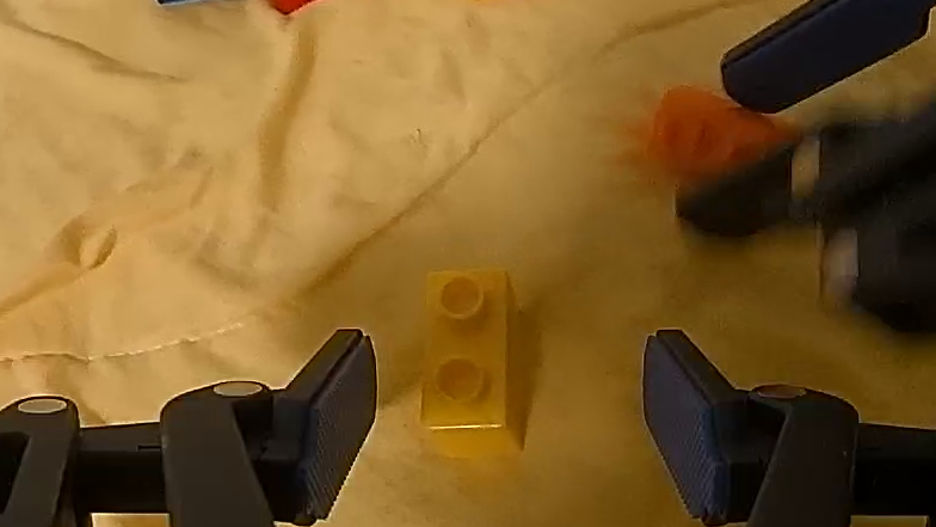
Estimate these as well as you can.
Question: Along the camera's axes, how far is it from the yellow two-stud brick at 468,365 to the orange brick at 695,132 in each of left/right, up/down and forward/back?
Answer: Right: 5.4 cm, then up: 4.6 cm, then forward: 5.0 cm

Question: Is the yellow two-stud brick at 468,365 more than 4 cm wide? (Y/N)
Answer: N

